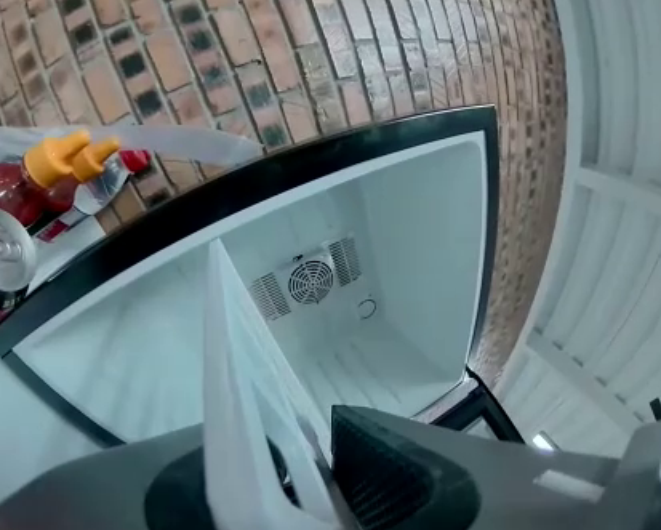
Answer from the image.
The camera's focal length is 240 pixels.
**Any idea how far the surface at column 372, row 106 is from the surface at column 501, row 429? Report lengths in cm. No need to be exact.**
64 cm

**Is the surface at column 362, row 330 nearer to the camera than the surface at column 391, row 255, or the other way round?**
the surface at column 391, row 255

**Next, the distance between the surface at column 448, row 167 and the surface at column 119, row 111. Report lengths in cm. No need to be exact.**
49 cm

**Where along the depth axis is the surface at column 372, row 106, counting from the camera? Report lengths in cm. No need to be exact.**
48 cm

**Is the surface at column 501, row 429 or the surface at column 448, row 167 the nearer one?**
the surface at column 448, row 167

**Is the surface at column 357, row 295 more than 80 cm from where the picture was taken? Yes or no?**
no

